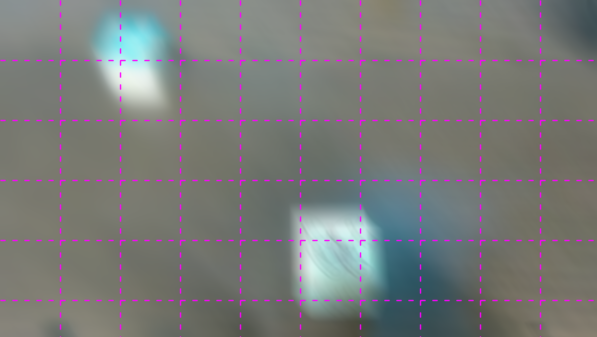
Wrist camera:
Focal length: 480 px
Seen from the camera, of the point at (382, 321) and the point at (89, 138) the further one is the point at (89, 138).
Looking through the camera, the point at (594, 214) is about 23.0 centimetres away.
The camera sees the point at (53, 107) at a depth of 27.3 centimetres.
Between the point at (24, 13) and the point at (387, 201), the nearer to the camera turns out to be the point at (387, 201).
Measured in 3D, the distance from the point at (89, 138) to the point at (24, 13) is 13.2 centimetres.
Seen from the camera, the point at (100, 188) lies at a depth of 24.0 centimetres.
